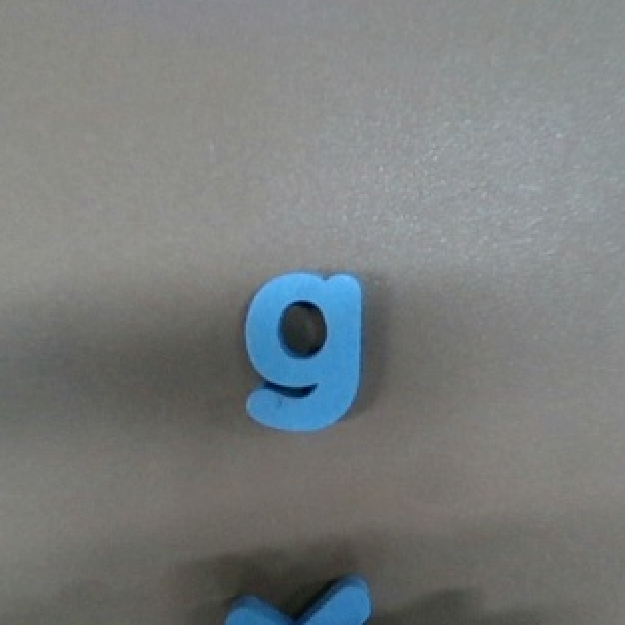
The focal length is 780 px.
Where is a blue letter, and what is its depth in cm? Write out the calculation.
Pixel: (311, 387)
Edges: (304, 273), (304, 429)
Size in the image = 429 − 273 = 156 px
Physical size ≈ 3.2 cm
Depth = focal length × physical size ÷ size in the image = 780 × 3.2 ÷ 156 = 16.0 cm
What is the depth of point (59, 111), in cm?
16.0
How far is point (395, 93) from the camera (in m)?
0.158
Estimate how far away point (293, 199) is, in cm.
16.1
